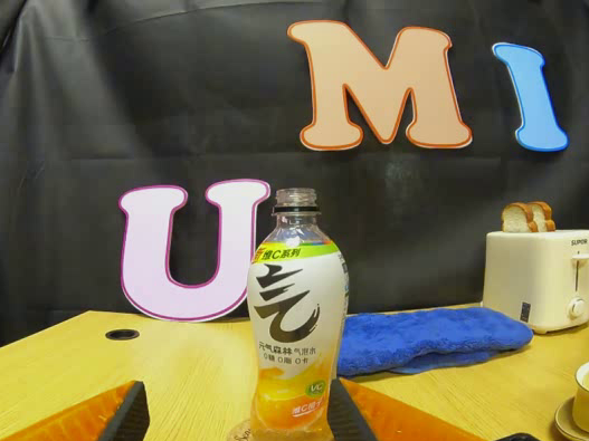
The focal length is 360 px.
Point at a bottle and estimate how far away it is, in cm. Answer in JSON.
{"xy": [298, 283], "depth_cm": 19.2}
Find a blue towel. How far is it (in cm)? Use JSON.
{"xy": [417, 342], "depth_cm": 36.0}
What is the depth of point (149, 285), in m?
0.69
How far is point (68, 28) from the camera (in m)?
0.70
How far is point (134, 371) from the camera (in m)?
0.40
